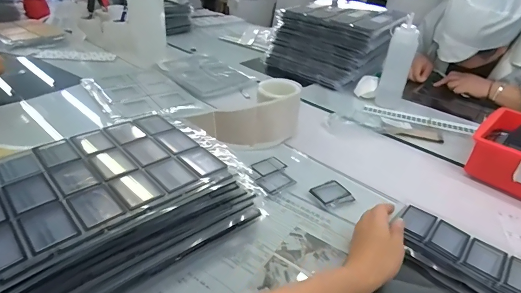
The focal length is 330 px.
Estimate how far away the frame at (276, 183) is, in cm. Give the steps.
Edge pixels: (256, 180), (295, 182)
Real span ~ 7.1 cm
Span in pixels = sqrt((295 - 256)**2 + (182 - 180)**2) = 39 px
Distance = focal length * real span / span in pixels = 330 * 7.1 / 39 = 60.1 cm
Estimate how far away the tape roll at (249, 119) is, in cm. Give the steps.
Edge pixels: (203, 130), (300, 84)
Real span ~ 22.2 cm
Span in pixels = sqrt((300 - 203)**2 + (130 - 84)**2) = 107 px
Distance = focal length * real span / span in pixels = 330 * 22.2 / 107 = 68.5 cm
